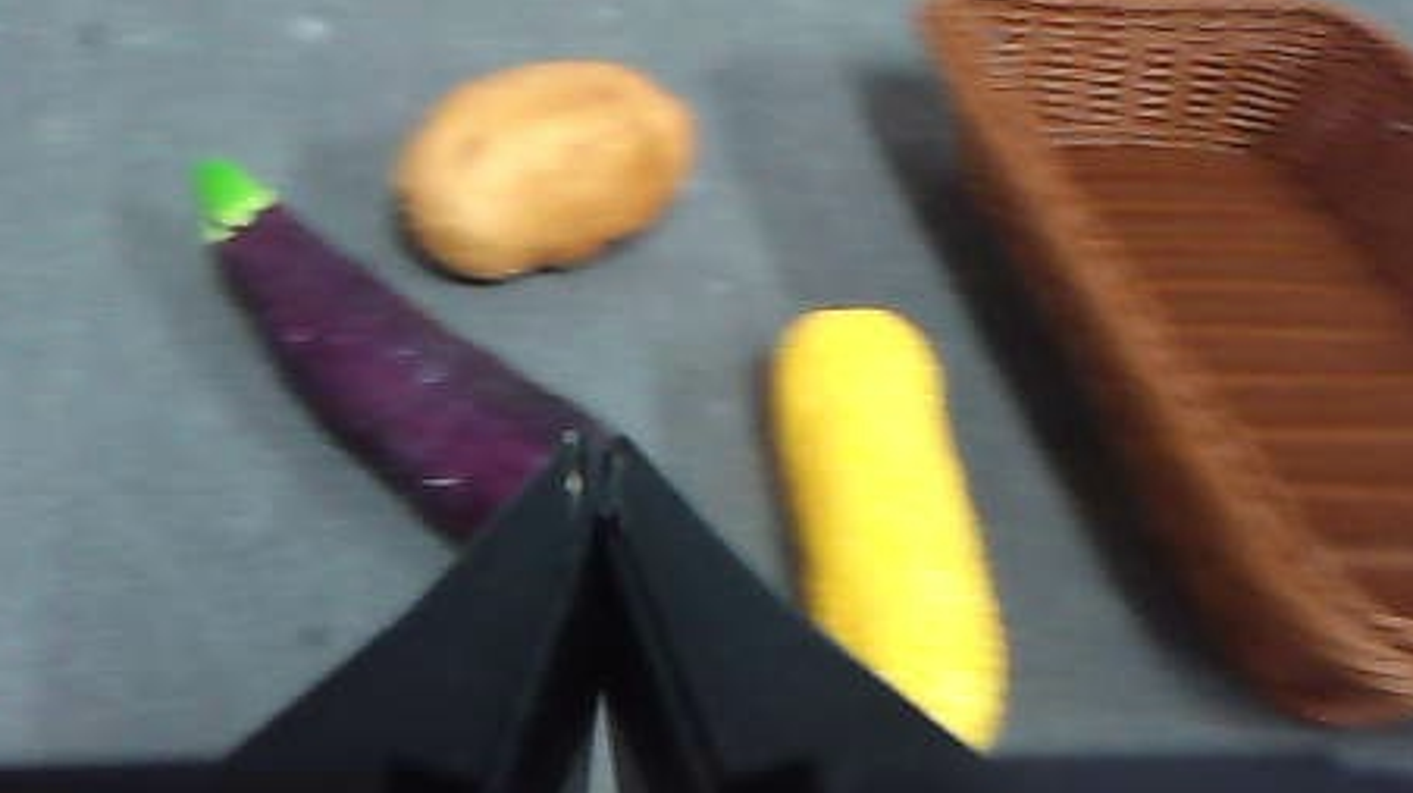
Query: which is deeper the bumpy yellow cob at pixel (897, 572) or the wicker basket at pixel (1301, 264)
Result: The wicker basket.
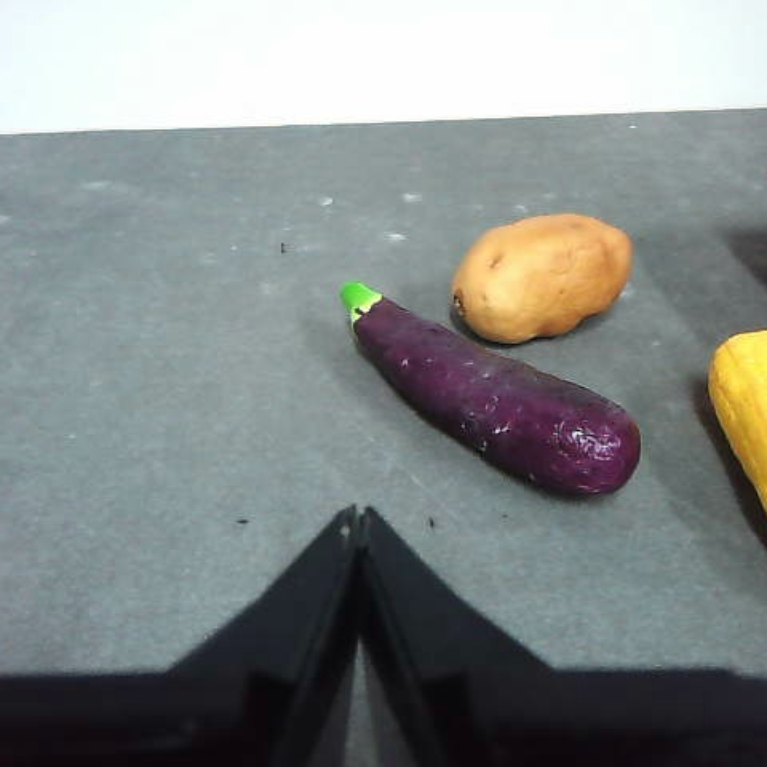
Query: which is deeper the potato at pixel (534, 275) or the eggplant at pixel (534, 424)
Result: The potato.
